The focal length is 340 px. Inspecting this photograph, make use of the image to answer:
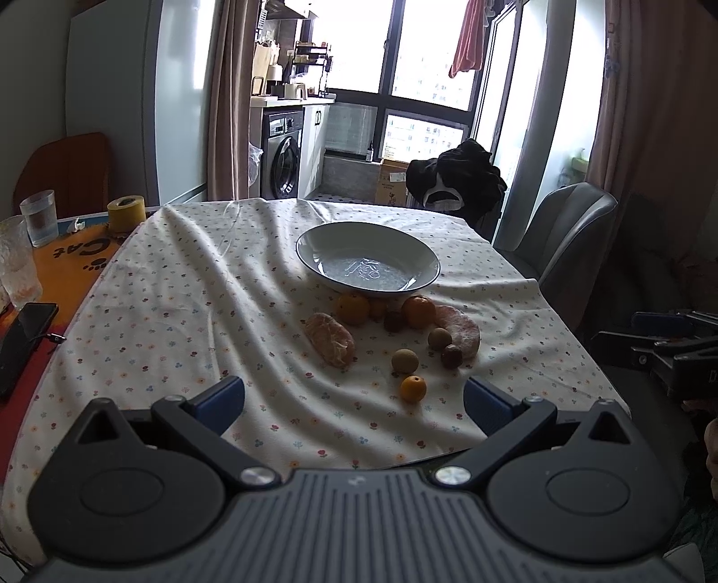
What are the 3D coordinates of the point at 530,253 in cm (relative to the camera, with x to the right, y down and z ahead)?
(78.0, -20.3, 133.2)

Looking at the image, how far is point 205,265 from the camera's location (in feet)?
1.437

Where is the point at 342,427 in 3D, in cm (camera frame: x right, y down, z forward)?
(-1.1, 11.1, 27.4)

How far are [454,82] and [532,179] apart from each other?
5.643 ft

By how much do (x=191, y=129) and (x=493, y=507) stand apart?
135.0cm

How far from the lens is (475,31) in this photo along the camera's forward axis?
1541mm

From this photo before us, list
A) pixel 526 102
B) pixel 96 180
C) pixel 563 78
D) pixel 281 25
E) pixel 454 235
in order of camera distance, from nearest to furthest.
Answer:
pixel 454 235 → pixel 96 180 → pixel 563 78 → pixel 526 102 → pixel 281 25

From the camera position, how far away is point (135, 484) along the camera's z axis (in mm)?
48

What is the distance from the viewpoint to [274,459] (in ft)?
0.788

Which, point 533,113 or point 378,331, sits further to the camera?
point 533,113

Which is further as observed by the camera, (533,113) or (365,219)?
(533,113)

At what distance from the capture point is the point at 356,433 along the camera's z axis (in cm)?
27.1

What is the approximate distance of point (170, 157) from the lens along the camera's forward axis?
3.170 ft

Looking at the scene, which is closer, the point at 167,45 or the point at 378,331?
the point at 378,331

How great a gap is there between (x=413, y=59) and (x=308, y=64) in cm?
90.6

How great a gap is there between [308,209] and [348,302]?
1.160 ft

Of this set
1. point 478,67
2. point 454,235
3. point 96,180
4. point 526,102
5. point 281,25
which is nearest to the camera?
point 454,235

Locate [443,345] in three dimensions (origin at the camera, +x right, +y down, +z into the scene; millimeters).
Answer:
(101, 53, 367)

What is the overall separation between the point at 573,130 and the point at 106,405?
5.462ft

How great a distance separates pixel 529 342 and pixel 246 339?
35.9 centimetres

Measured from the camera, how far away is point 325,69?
7.792 feet

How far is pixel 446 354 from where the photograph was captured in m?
0.347

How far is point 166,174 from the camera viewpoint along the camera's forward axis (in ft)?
3.181
